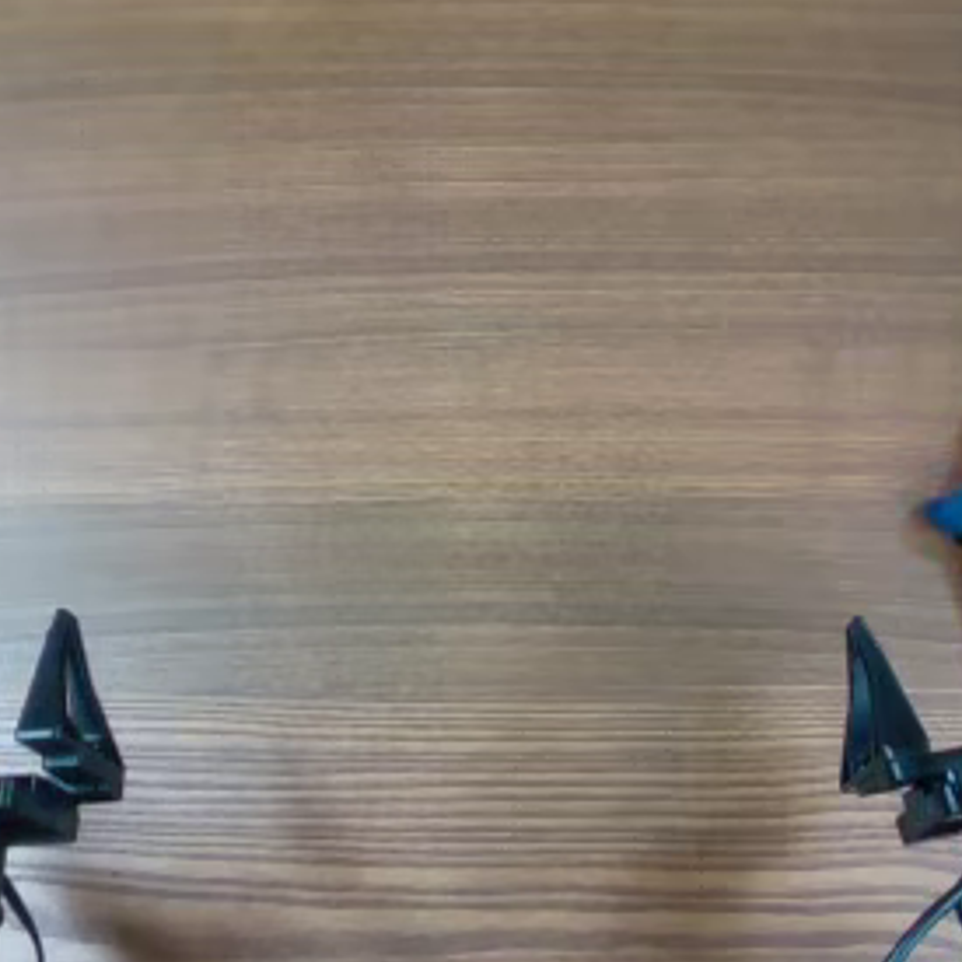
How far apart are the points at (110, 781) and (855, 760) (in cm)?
33.9
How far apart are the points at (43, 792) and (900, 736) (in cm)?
38.1
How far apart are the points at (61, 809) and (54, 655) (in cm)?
7.0
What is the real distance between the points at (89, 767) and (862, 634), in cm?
35.3
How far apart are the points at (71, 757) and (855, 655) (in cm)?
35.8
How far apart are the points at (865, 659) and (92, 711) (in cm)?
35.4
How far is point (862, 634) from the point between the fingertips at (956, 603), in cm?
5.4
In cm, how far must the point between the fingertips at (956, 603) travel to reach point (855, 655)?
5.6
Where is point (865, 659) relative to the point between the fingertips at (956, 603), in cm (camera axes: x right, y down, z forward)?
-4.8, 2.5, -2.2
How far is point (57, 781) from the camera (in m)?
0.716
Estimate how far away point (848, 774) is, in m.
0.732
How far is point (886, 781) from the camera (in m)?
0.692
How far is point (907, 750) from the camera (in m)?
0.683
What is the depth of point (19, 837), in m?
0.725
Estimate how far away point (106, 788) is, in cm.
72.6
